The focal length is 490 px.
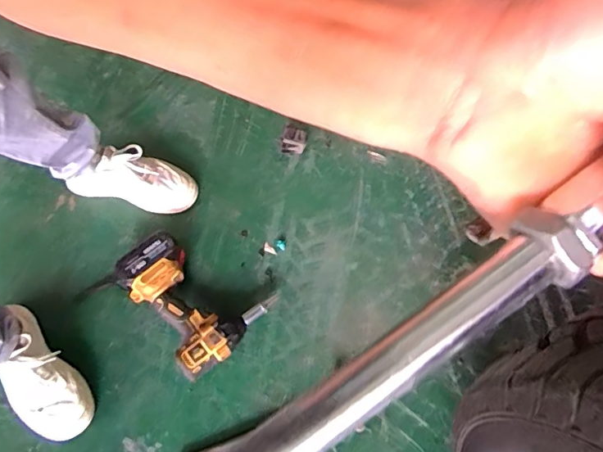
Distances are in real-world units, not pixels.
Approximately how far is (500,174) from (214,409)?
2.494 ft

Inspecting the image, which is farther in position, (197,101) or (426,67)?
(197,101)

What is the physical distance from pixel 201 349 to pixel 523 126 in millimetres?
735

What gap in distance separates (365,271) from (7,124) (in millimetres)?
640

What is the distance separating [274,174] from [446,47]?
0.883 m

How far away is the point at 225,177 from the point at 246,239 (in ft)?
0.504

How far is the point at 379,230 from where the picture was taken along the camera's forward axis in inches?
37.95

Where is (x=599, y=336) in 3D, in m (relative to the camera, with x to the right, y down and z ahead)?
(0.237, 0.088, 0.406)

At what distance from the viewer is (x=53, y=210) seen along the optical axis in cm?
98.6

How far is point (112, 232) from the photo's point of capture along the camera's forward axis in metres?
0.960

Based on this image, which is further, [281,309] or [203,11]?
[281,309]

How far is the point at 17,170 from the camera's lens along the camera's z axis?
1031mm

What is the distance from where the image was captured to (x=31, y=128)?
2.393 feet

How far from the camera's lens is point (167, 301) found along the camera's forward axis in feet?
2.793

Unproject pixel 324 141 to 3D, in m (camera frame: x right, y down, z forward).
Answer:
(0.048, -0.185, 1.071)

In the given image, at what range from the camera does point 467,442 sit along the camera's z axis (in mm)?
543

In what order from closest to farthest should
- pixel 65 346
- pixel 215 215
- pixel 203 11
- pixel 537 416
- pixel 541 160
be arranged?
1. pixel 541 160
2. pixel 203 11
3. pixel 537 416
4. pixel 65 346
5. pixel 215 215

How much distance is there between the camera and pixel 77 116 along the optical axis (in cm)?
83.1

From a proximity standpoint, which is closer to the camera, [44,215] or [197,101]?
[44,215]

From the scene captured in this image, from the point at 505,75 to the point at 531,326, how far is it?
2.841 feet

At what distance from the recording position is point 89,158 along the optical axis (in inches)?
33.88

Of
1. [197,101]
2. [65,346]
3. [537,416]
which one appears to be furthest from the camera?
[197,101]

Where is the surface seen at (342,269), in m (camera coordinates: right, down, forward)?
(0.077, 0.082, 0.921)
